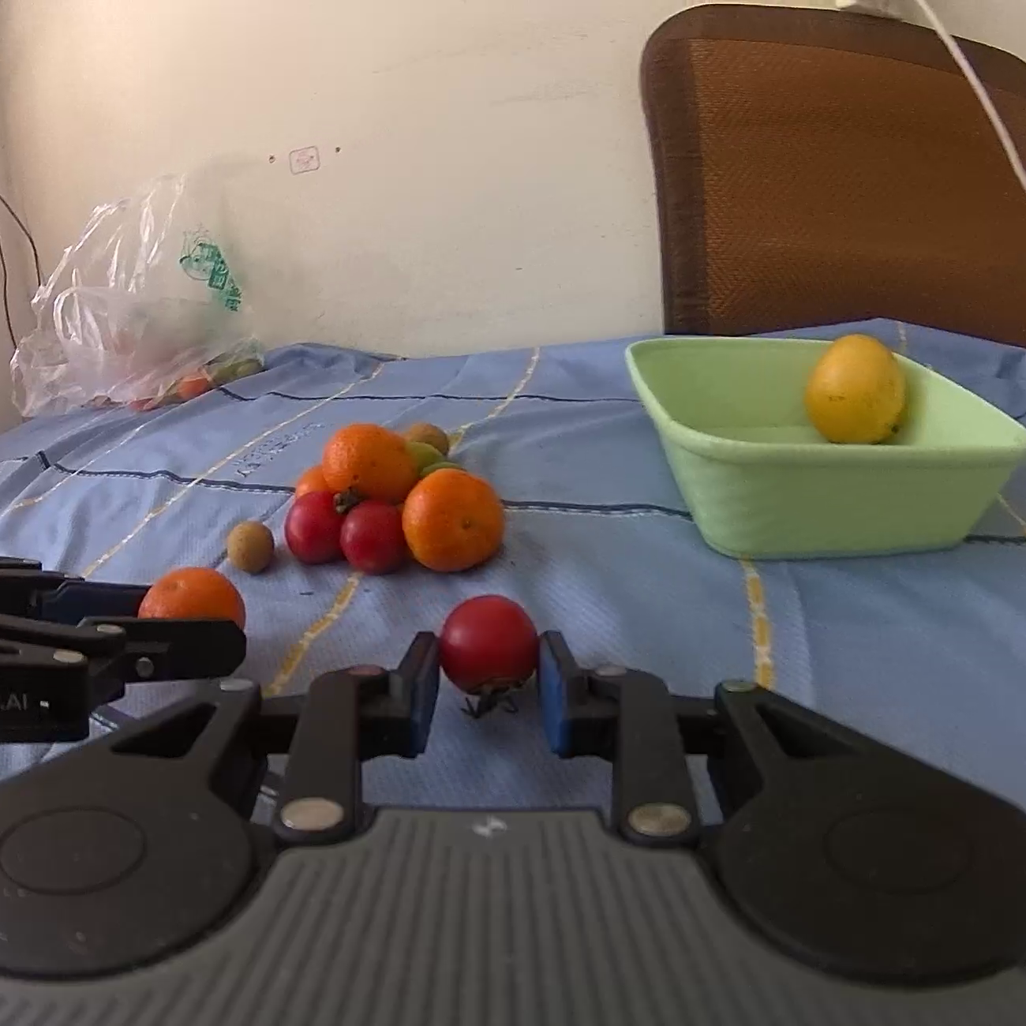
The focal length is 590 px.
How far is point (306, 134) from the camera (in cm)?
44.9
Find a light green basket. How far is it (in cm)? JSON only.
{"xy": [764, 486], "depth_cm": 17.9}
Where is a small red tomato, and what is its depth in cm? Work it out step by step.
Pixel: (488, 639)
Endpoints: (480, 596), (494, 685)
Apparent size = √((494 − 480)² + (685 − 596)²) = 90 px
Real size ≈ 2.2 cm
Depth = focal length × real size / apparent size = 590 × 2.2 / 90 = 14.4 cm
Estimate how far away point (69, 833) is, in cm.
4.3
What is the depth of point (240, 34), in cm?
40.2
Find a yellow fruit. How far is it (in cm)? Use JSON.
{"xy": [855, 386], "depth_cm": 24.9}
